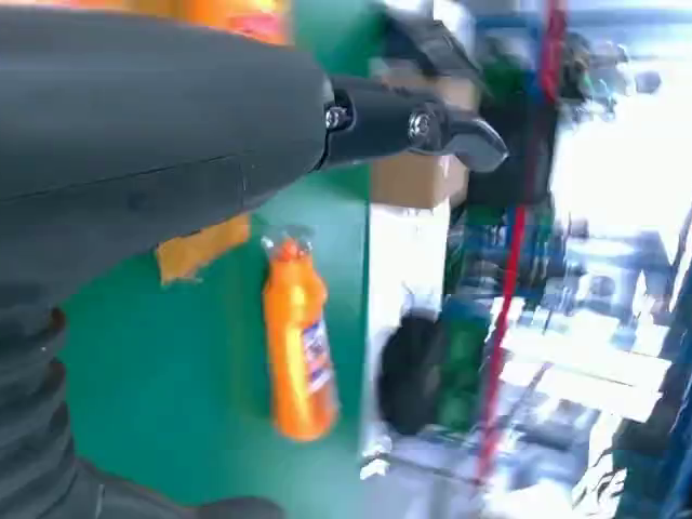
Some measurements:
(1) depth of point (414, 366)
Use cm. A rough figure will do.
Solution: 93 centimetres
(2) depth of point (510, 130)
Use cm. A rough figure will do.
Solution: 169 centimetres
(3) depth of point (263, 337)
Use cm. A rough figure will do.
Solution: 54 centimetres
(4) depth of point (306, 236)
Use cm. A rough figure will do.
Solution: 59 centimetres
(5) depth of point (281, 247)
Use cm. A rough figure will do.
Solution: 53 centimetres
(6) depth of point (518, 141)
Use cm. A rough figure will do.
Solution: 169 centimetres
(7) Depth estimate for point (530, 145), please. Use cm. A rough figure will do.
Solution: 168 centimetres
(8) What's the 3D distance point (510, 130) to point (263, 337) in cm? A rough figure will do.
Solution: 147 centimetres
